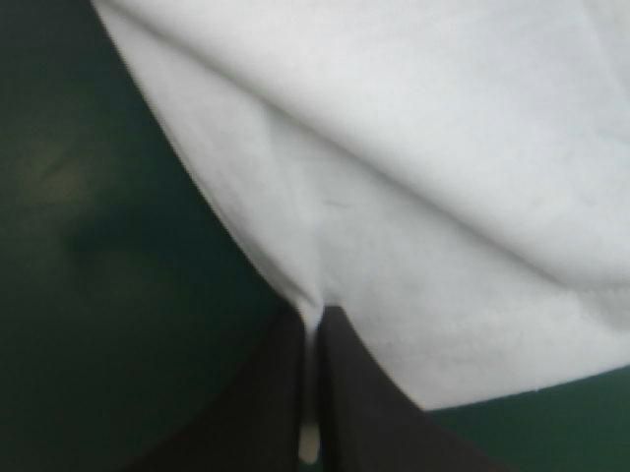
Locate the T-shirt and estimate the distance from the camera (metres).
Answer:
(413, 197), 0.112 metres

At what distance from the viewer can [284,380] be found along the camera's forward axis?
0.083 m

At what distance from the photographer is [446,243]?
114mm

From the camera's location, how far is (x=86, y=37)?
8.9cm

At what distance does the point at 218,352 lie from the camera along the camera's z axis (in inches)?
4.45

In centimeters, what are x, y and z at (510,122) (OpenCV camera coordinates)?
(4.4, -2.0, 10.9)

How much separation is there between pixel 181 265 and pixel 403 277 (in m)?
0.050

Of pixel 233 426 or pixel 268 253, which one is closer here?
pixel 233 426

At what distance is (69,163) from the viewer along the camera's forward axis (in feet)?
0.315

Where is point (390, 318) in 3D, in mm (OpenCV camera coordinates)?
(19, 25, 116)

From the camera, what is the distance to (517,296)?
0.119 meters

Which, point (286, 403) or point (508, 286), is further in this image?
point (508, 286)

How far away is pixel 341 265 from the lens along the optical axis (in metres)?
0.113

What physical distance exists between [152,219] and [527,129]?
0.084 meters

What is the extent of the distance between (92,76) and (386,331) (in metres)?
0.084

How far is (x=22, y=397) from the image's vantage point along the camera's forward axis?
0.372 feet

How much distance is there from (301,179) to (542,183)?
5.5cm
